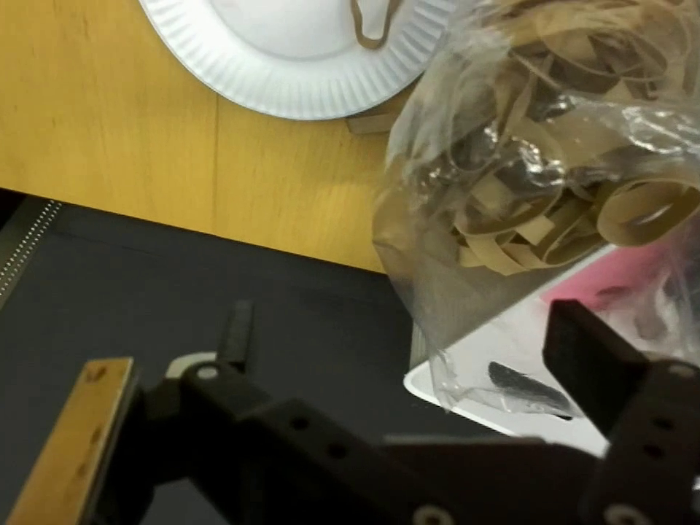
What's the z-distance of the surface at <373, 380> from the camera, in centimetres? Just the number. 55.0
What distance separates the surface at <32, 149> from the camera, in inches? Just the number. 19.7
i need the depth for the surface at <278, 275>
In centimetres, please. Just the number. 58.1
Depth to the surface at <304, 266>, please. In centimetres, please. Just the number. 58.0
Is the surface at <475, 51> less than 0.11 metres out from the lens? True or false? false
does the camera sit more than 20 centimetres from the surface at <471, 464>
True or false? false
